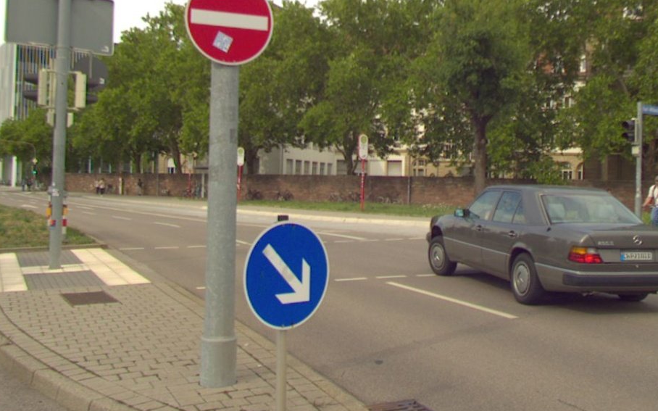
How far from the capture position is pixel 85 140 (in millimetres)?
69667

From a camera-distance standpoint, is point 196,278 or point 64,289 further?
point 196,278

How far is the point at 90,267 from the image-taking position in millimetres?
12163

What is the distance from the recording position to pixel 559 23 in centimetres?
4899

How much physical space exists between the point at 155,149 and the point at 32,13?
62003mm

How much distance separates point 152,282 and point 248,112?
47.1 meters

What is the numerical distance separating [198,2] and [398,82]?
4740cm

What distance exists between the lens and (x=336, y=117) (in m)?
50.5

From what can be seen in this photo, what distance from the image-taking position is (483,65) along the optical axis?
29558 mm

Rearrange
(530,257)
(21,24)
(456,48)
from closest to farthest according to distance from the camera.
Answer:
1. (530,257)
2. (21,24)
3. (456,48)

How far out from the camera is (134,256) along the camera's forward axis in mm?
14220

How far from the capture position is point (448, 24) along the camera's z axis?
1216 inches

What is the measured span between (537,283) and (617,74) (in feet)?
142

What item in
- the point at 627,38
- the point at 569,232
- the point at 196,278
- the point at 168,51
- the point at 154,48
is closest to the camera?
the point at 569,232

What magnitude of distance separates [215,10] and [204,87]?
55978 mm

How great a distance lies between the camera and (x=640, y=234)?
24.3ft

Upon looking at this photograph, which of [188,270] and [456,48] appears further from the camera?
[456,48]

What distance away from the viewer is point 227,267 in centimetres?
1234

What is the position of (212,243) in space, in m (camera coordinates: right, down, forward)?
(-2.63, 0.84, 16.72)

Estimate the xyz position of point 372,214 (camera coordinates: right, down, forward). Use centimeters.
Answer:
(197, 39, 3244)

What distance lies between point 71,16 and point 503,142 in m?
37.8

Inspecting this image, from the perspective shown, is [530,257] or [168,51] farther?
[168,51]

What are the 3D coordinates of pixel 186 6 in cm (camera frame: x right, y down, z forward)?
(-93, -127, 475)
